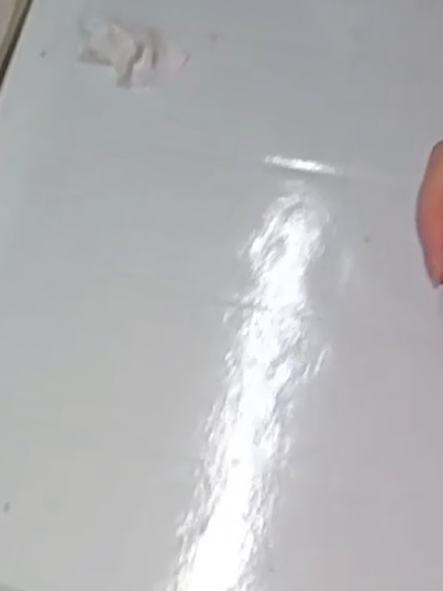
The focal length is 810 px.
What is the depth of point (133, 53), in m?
0.387
